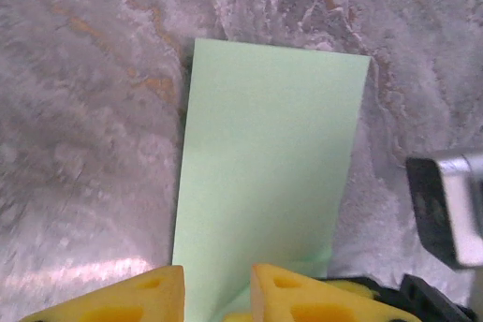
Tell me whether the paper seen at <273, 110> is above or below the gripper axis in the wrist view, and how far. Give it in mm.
up: 22 millimetres
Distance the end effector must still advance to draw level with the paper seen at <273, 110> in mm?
67 millimetres
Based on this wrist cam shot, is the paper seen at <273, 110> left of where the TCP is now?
no
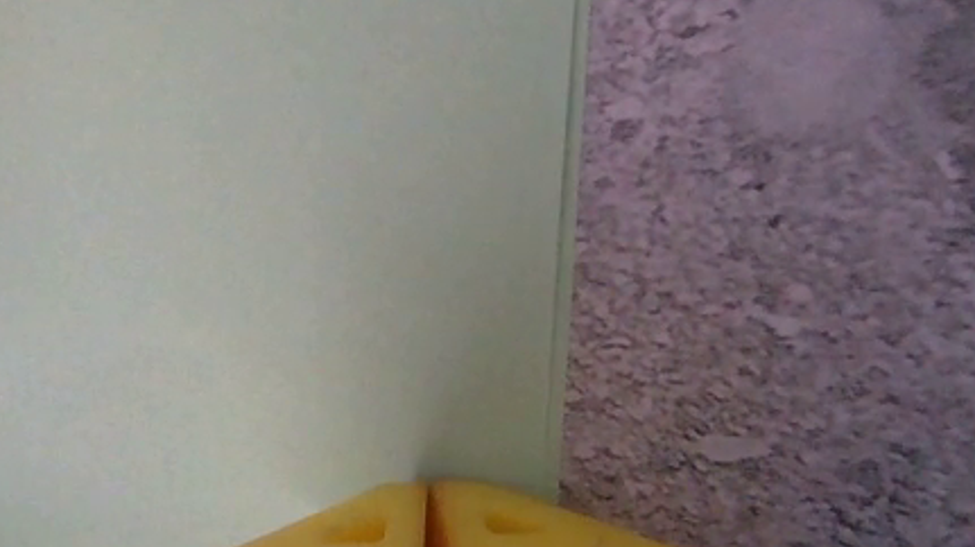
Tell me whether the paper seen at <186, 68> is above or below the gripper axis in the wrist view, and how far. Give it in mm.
up: 45 millimetres
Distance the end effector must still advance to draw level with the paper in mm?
15 millimetres
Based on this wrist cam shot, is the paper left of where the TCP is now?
yes
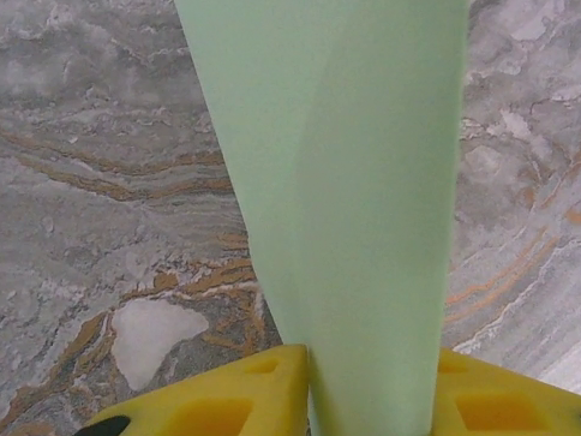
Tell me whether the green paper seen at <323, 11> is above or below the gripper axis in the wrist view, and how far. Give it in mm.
up: 65 millimetres
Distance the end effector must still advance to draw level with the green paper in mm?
21 millimetres
